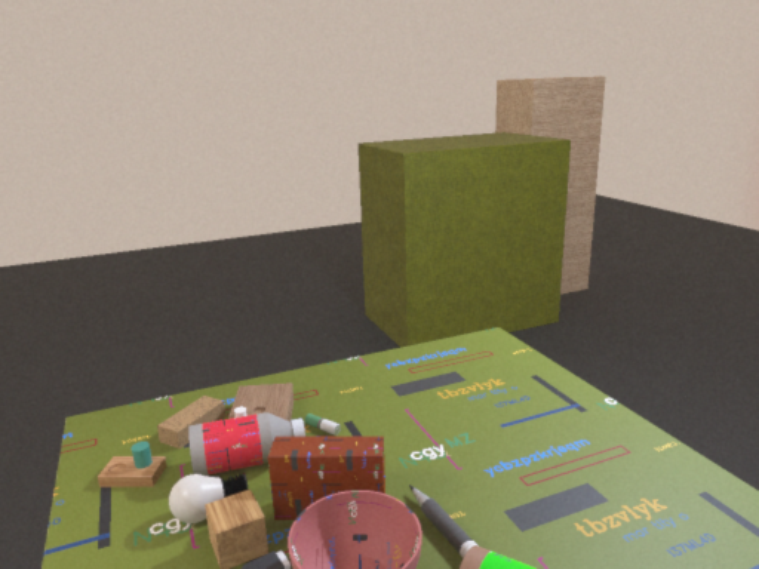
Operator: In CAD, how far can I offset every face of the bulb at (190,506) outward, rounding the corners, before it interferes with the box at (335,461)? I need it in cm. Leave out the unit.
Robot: 2.9
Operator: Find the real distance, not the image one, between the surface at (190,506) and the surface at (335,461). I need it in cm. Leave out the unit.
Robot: 15.4
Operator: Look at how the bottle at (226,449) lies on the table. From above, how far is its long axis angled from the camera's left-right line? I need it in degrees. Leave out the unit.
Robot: 16
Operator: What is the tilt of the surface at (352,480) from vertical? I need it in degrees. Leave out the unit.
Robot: 0
